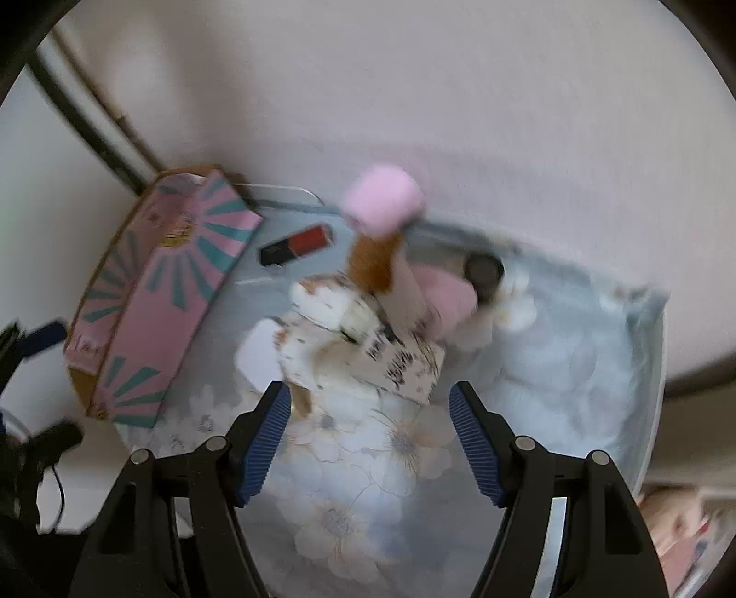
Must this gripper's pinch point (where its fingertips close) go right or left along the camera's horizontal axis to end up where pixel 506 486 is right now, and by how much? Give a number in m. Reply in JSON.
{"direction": "right", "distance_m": 0.036}

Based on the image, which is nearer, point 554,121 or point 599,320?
point 554,121

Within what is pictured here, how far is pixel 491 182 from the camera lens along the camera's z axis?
0.181m

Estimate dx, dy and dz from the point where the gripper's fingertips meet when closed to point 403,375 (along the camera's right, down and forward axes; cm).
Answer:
(2.4, 0.7, 6.2)

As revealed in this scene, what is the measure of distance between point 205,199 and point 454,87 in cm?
25.7

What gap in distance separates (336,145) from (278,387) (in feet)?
0.659

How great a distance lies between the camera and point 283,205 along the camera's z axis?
317 millimetres

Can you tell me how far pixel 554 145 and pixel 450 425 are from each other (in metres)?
0.214

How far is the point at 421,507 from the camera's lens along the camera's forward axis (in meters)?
0.185

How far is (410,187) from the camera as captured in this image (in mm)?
194

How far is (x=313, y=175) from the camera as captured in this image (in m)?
0.256

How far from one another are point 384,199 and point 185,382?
284 mm

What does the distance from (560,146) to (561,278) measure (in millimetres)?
139

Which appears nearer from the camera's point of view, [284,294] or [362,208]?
[362,208]

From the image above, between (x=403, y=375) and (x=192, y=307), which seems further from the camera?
(x=192, y=307)

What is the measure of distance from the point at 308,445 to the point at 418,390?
11.0cm

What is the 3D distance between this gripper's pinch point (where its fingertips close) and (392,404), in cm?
10.0

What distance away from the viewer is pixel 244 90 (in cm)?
16.8

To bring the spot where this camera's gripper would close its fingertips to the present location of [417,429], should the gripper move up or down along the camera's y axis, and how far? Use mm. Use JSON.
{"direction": "down", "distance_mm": 56}

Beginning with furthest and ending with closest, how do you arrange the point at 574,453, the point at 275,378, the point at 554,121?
1. the point at 275,378
2. the point at 574,453
3. the point at 554,121

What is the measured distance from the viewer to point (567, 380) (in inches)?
7.52

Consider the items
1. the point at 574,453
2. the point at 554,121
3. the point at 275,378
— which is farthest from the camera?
the point at 275,378

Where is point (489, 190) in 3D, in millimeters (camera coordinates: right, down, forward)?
(94, -93, 188)

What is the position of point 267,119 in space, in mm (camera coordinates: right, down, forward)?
(-89, -172, 199)

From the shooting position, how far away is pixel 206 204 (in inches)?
9.93

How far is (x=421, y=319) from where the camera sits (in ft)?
0.663

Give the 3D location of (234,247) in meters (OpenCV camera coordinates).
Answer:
(-0.157, -0.077, 0.306)
